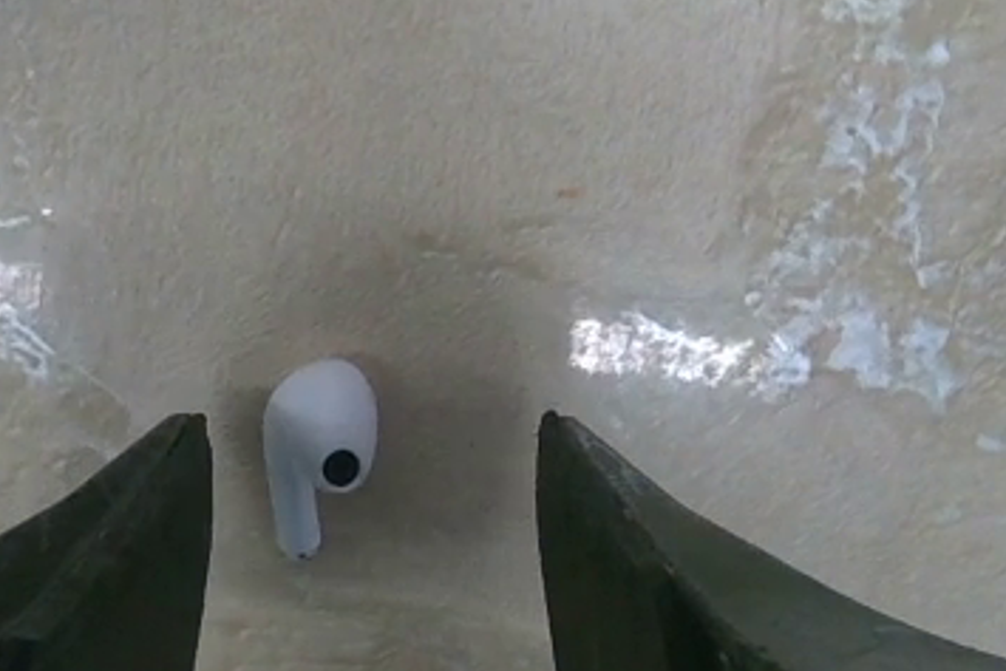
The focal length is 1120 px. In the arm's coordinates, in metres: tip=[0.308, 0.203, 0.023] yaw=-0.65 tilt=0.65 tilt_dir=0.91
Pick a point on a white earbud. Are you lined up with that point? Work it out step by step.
White earbud: pixel (324, 409)
Spot straight below the gripper: (371, 439)
Gap right in the image ≈ -0.007 m
Gap up in the image ≈ 0.004 m
Image right, in the arm's axes = (cos(yaw), sin(yaw)) = (cos(-0.65), sin(-0.65)) = (0.796, -0.605)
Image up, in the arm's axes = (-sin(yaw), cos(yaw)) = (0.605, 0.796)
Move = gap right · image right + gap up · image up = -0.007 · (0.796, -0.605) + 0.004 · (0.605, 0.796) = (-0.003, 0.007) m
New position = tip + move = (0.308, 0.203) + (-0.003, 0.007) = (0.305, 0.210) m
Length of the move = √((-0.003)² + 0.007²) = 0.008 m
Lined up (within 0.02 m)? 0.008 < 0.02, so yes
